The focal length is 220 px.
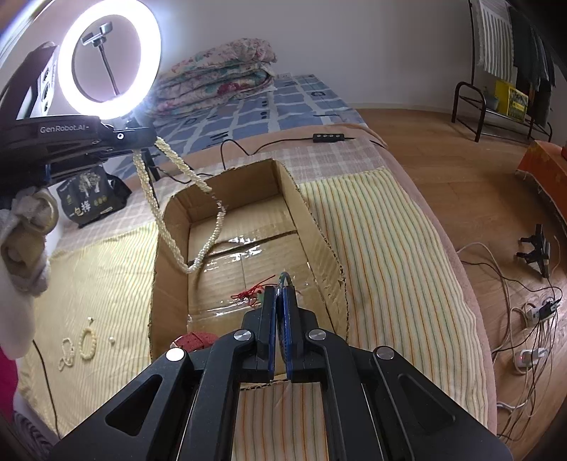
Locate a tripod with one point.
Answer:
(110, 60)

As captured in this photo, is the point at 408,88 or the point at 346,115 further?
the point at 408,88

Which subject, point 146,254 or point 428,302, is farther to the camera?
point 146,254

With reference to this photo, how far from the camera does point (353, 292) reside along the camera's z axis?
216 mm

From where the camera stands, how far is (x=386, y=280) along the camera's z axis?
0.214 meters

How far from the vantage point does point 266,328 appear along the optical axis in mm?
80

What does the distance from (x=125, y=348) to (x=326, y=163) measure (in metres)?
0.442

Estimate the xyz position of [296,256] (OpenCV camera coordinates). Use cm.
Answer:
(2.1, 2.4, 25.5)

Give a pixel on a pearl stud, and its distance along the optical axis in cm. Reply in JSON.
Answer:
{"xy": [112, 341], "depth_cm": 21.9}

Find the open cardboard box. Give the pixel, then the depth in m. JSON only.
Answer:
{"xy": [312, 227], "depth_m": 0.214}

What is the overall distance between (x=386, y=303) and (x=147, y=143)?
0.901 feet

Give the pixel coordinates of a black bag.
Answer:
[89, 202]

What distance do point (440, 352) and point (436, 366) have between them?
0.61 inches

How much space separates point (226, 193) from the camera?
310mm

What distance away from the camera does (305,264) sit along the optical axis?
24.6 centimetres

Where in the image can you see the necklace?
(167, 234)

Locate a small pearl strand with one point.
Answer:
(66,358)

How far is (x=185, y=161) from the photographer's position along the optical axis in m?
0.509

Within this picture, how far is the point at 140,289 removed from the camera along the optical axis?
10.64 inches

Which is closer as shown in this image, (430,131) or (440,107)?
(430,131)

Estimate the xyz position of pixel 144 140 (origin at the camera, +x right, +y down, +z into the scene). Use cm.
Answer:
(-11.6, -8.3, 14.9)

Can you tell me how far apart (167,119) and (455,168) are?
1.516 metres

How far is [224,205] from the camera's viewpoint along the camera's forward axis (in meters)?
0.321
